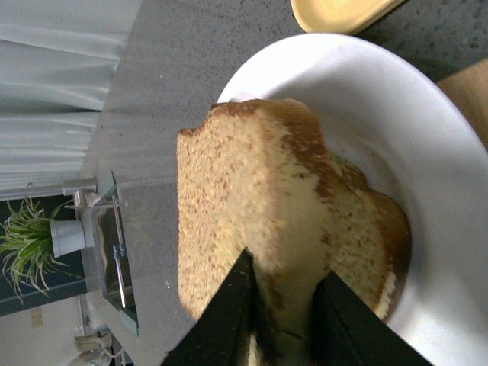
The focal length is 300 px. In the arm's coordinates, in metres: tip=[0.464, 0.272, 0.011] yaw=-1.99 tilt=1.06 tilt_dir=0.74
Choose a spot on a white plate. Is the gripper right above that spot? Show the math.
White plate: at (393, 123)
Spot straight below the gripper: (268, 254)
Gap right in the image ~ 0.010 m
Gap up in the image ~ 0.045 m
Image right, in the arm's axes = (cos(yaw), sin(yaw)) = (cos(-1.99), sin(-1.99)) = (-0.407, -0.913)
Image up, in the arm's axes = (-sin(yaw), cos(yaw)) = (0.913, -0.407)
Move = gap right * image right + gap up * image up = 0.010 * (-0.407, -0.913) + 0.045 * (0.913, -0.407) = (0.037, -0.027) m
New position = tip + move = (0.464, 0.272) + (0.037, -0.027) = (0.501, 0.245) m
Distance to move = sqrt(0.037**2 + (-0.027)**2) = 0.046 m
Lined up (within 0.02 m)? 0.046 >= 0.02, so no
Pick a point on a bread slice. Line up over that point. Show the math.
Bread slice: at (263, 188)
Spot straight below the gripper: (268, 254)
Gap right in the image ~ 0.010 m
Gap up in the image ~ 0.025 m
Image right, in the arm's axes = (cos(yaw), sin(yaw)) = (cos(-1.99), sin(-1.99)) = (-0.407, -0.913)
Image up, in the arm's axes = (-sin(yaw), cos(yaw)) = (0.913, -0.407)
Move = gap right * image right + gap up * image up = 0.010 * (-0.407, -0.913) + 0.025 * (0.913, -0.407) = (0.019, -0.019) m
New position = tip + move = (0.464, 0.272) + (0.019, -0.019) = (0.483, 0.253) m
Distance to move = sqrt(0.019**2 + (-0.019)**2) = 0.027 m
Already lined up (within 0.02 m)? 0.027 >= 0.02, so no
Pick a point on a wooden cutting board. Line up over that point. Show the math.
Wooden cutting board: at (467, 87)
Spot straight below the gripper: (268, 254)
Gap right in the image ~ 0.026 m
Gap up in the image ~ 0.057 m
Image right, in the arm's axes = (cos(yaw), sin(yaw)) = (cos(-1.99), sin(-1.99)) = (-0.407, -0.913)
Image up, in the arm's axes = (-sin(yaw), cos(yaw)) = (0.913, -0.407)
Move = gap right * image right + gap up * image up = 0.026 * (-0.407, -0.913) + 0.057 * (0.913, -0.407) = (0.041, -0.047) m
New position = tip + move = (0.464, 0.272) + (0.041, -0.047) = (0.505, 0.225) m
Distance to move = sqrt(0.041**2 + (-0.047)**2) = 0.062 m
Already lined up (within 0.02 m)? 0.062 >= 0.02, so no
